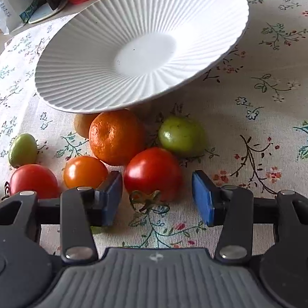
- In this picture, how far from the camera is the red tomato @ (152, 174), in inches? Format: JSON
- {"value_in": 5.7}
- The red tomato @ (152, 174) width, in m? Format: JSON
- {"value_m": 0.035}
